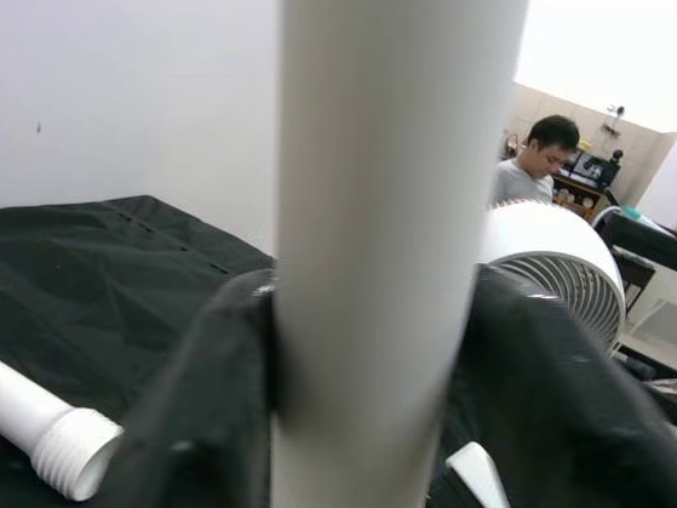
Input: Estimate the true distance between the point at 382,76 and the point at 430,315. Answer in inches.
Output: 1.3 inches
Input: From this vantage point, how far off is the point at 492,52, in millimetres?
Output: 58 millimetres
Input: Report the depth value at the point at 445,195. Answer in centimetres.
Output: 6.2 centimetres
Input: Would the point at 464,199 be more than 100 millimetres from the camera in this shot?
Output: No
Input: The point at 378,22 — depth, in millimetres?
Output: 55 millimetres
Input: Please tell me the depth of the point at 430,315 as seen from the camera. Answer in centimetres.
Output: 6.9 centimetres
